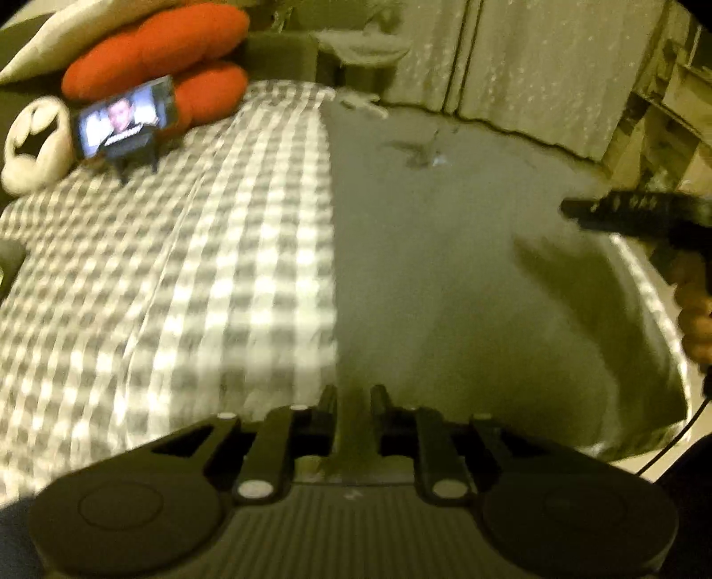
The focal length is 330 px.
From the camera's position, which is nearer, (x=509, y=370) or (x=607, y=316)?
(x=509, y=370)

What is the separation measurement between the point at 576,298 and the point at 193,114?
23.93 inches

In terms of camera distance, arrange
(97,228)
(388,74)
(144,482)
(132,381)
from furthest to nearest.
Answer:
(388,74) → (97,228) → (132,381) → (144,482)

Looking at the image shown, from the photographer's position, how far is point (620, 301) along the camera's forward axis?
0.29m

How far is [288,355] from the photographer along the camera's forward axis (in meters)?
0.23

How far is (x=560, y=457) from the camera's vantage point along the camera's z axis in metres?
0.07

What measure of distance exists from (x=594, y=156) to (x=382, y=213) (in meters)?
2.33

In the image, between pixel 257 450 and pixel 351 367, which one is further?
pixel 351 367

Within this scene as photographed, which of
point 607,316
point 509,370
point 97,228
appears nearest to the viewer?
point 509,370

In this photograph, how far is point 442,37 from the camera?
132.2 centimetres

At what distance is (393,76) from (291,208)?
1794 mm

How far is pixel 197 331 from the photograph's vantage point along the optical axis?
0.23 meters

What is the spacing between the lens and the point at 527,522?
0.166 ft

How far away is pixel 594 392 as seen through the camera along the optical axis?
22.4cm

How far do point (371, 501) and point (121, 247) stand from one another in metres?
0.37

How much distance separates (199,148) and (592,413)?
0.58 m

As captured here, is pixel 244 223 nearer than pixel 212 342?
No

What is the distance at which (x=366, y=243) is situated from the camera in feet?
0.98

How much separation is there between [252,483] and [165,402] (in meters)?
0.17

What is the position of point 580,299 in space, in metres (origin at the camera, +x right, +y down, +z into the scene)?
(0.235, -0.017, 0.285)

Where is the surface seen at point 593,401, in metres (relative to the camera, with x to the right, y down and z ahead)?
(0.204, 0.072, 0.221)

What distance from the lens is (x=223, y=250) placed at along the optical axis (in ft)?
0.92

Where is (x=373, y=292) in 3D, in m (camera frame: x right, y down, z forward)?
(0.017, -0.018, 0.265)
